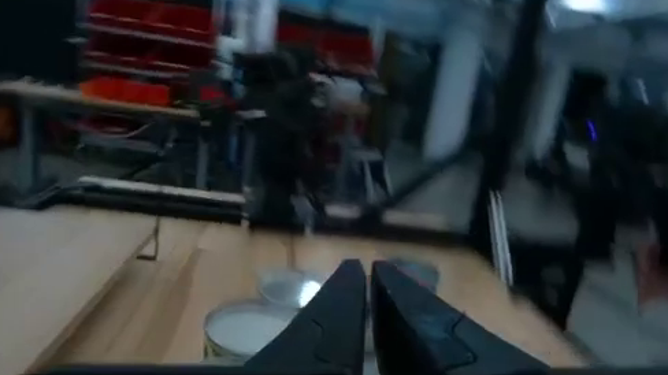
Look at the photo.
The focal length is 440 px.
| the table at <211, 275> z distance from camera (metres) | 0.55 |
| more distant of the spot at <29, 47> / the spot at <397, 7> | spot at <397, 7> |
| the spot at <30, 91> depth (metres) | 2.68 |
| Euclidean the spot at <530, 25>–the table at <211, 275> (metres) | 0.60 |
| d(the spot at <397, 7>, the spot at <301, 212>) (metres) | 3.59 |
